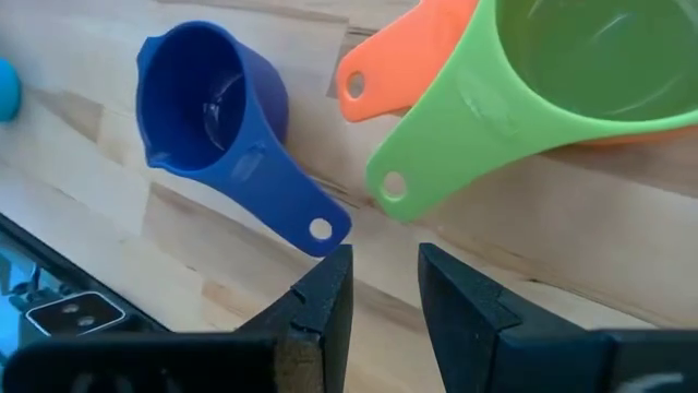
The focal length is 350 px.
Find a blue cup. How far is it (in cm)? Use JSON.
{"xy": [11, 91], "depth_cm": 31.0}
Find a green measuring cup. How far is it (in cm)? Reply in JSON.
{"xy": [570, 71], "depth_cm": 14.4}
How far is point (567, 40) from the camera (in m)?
0.14
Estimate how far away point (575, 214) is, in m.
0.15
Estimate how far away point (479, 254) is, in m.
0.17
